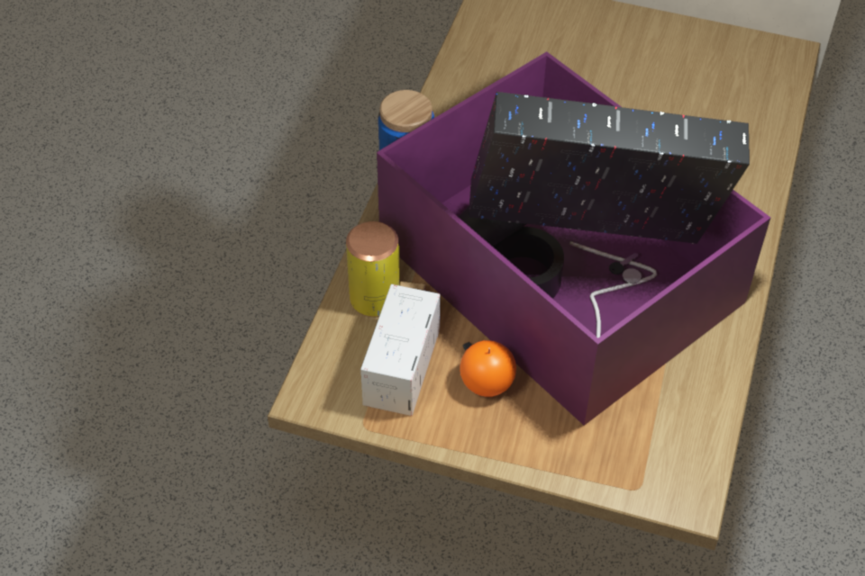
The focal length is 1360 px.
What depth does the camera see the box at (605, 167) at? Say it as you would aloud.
one hundred fifty-six centimetres
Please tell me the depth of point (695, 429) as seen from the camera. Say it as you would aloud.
one hundred sixty-eight centimetres
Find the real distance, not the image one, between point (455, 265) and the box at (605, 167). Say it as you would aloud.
twenty-six centimetres
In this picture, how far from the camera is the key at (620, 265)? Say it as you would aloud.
one hundred eighty-three centimetres
